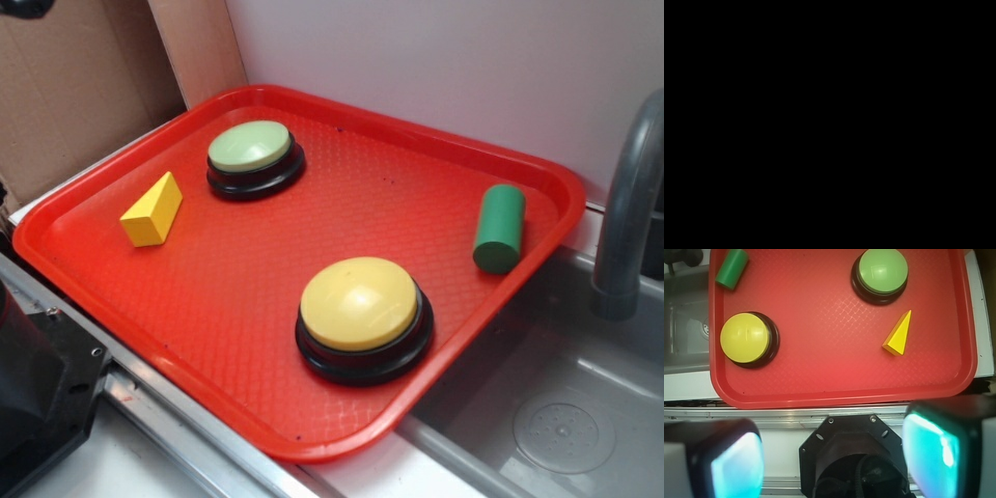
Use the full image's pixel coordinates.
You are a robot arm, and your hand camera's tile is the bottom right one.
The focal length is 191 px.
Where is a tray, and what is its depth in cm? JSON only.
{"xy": [834, 377], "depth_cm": 29.3}
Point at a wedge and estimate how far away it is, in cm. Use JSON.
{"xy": [898, 333], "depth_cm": 26.7}
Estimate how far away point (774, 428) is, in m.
0.29
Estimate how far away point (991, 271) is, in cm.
29.6
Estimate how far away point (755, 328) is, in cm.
26.2
